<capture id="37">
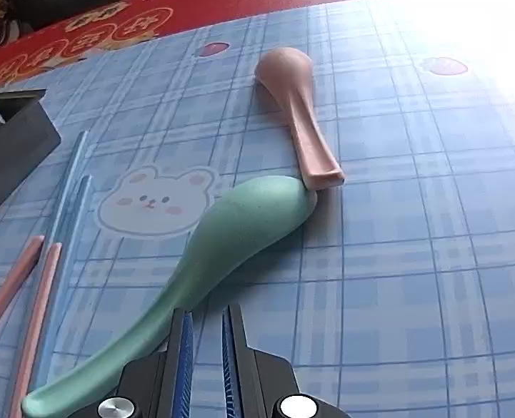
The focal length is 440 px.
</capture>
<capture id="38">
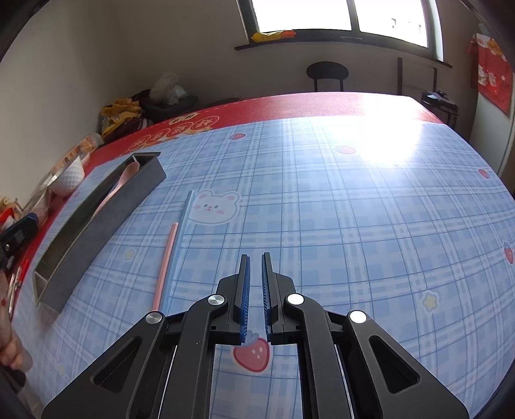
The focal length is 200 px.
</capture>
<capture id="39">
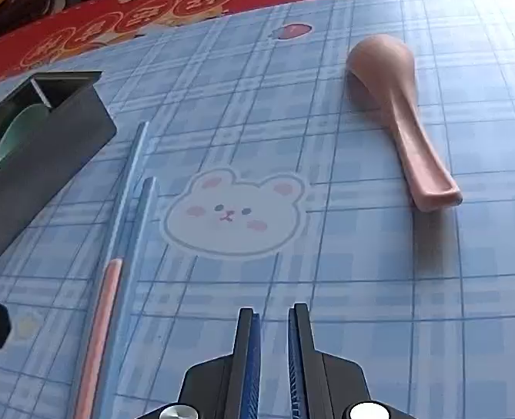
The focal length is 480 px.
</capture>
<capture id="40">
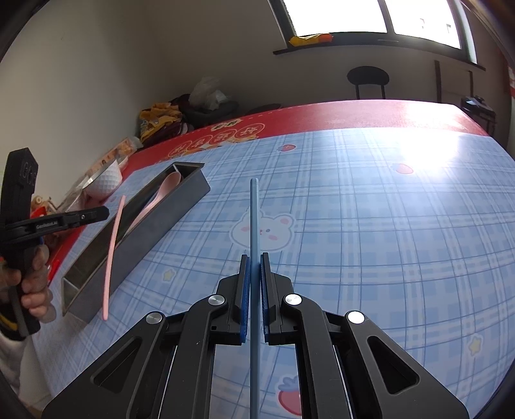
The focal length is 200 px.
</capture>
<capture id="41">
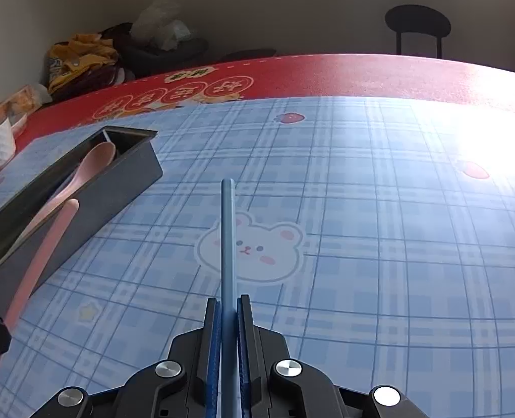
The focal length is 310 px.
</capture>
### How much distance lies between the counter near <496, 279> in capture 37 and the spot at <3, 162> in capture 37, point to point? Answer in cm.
approximately 28.2 centimetres

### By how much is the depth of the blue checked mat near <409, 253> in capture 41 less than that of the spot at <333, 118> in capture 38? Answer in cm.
15.4 centimetres

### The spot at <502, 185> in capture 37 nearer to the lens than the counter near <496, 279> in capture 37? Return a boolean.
false

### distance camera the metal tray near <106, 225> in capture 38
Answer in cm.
approximately 20.7 centimetres

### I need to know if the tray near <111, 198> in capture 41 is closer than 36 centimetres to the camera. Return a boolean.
true

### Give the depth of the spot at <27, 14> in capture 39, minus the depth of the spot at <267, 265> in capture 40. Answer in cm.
72.0 centimetres

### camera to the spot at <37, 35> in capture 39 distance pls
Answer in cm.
approximately 57.6 centimetres

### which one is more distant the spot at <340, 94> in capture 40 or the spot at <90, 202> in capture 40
the spot at <340, 94> in capture 40

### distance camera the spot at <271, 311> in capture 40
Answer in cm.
approximately 7.4 centimetres

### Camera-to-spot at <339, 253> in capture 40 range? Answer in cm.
approximately 14.8 centimetres

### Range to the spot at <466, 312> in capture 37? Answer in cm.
approximately 13.7 centimetres

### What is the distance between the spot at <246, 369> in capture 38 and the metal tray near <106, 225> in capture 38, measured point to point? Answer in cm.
approximately 23.1 centimetres

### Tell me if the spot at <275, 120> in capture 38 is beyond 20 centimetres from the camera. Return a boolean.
true

